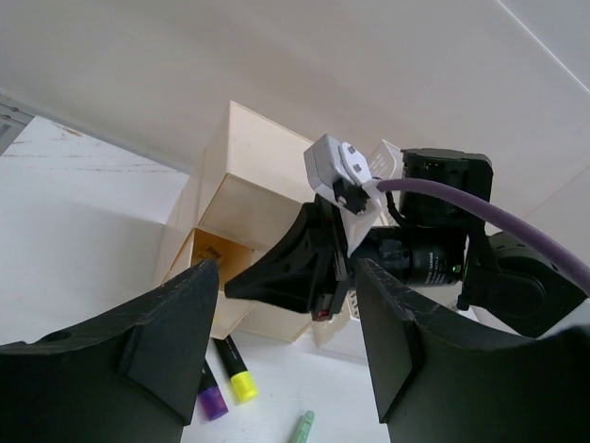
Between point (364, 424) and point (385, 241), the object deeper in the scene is point (364, 424).
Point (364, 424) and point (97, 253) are 17.8 in apart.
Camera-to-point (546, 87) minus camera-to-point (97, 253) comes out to 9.3 in.
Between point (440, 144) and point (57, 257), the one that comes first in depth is point (57, 257).
